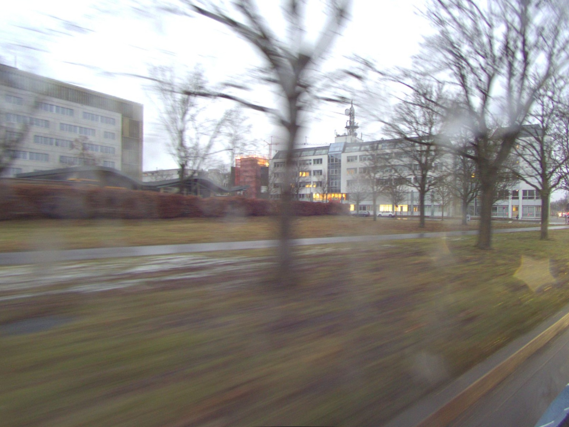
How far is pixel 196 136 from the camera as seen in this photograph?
4531 cm

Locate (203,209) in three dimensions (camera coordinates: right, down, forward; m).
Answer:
(-7.16, -0.34, 31.54)

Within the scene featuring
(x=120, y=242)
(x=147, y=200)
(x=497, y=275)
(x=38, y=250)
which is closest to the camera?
(x=497, y=275)

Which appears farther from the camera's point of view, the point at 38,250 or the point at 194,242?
the point at 194,242

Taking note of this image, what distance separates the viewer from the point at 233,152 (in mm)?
39498

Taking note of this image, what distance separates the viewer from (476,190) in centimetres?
3822

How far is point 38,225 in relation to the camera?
66.0ft

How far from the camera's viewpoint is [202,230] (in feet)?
66.6

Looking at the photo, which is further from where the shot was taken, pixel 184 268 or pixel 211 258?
pixel 211 258

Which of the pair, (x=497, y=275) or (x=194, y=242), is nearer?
(x=497, y=275)

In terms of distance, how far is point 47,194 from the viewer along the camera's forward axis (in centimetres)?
2173

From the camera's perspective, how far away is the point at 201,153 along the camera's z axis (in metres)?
38.0

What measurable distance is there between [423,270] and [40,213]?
881 inches

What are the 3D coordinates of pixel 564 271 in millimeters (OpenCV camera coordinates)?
(6692, 1324, 8228)

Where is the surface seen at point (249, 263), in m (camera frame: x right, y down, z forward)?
(-0.85, 1.18, 8.66)

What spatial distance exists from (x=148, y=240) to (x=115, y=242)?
1.12 metres

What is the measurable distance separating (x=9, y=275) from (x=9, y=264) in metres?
1.50

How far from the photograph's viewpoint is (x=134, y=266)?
8.09 m

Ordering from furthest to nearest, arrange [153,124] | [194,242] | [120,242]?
1. [194,242]
2. [120,242]
3. [153,124]

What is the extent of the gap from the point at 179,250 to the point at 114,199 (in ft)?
54.6

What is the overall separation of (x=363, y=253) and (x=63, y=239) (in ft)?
37.4

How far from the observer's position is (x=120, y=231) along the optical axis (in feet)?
59.3

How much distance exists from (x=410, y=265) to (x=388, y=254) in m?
2.00
